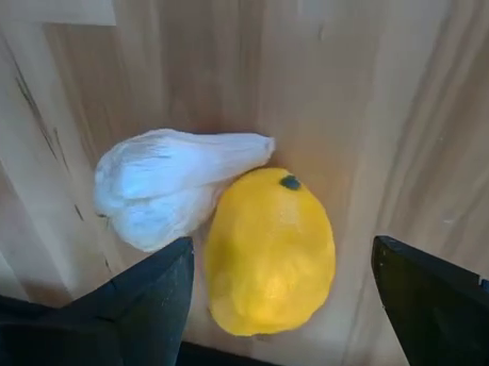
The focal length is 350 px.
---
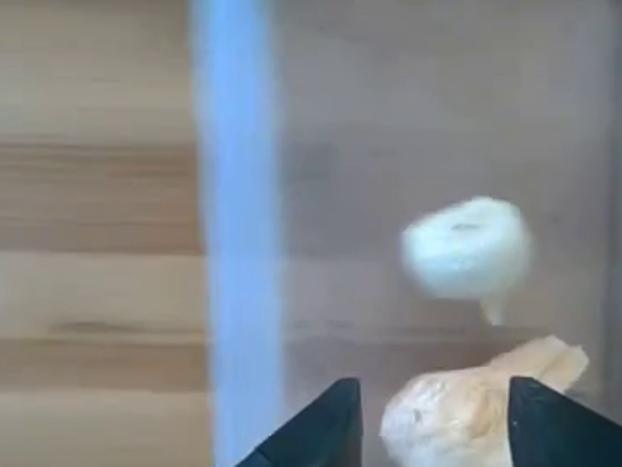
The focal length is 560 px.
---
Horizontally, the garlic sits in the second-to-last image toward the left.
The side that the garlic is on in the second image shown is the right.
